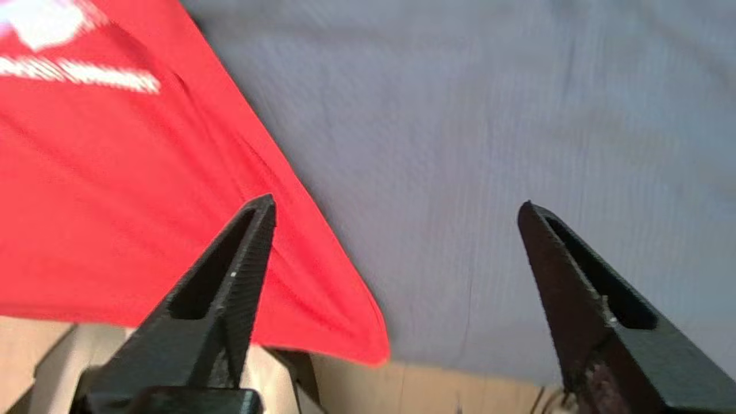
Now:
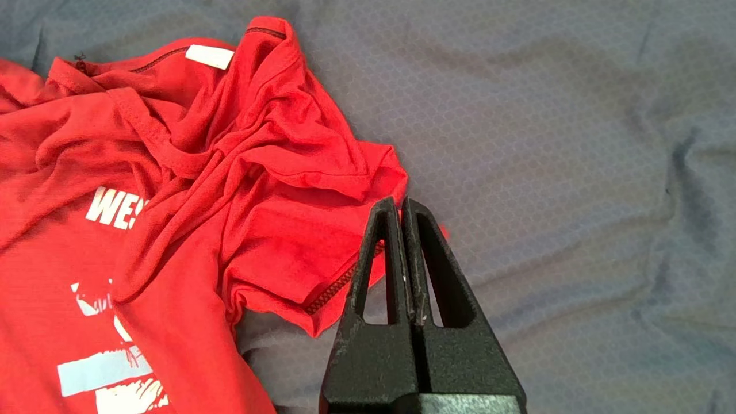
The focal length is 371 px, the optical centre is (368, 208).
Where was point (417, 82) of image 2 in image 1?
out of view
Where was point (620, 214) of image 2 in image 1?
out of view
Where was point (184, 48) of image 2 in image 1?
out of view
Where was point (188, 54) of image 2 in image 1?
out of view
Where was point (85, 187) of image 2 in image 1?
out of view
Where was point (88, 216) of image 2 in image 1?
out of view
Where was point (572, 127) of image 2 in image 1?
out of view
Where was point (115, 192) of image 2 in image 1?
out of view
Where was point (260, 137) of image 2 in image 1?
out of view
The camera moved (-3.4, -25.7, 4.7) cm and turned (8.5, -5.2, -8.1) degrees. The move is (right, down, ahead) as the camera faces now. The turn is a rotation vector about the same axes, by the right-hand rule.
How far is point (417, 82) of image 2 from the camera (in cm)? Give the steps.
Same point in image 1: out of view, so can't triangulate
Estimated depth: about 26.7 cm
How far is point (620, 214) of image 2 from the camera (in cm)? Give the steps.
Same point in image 1: out of view, so can't triangulate
Estimated depth: about 25.4 cm
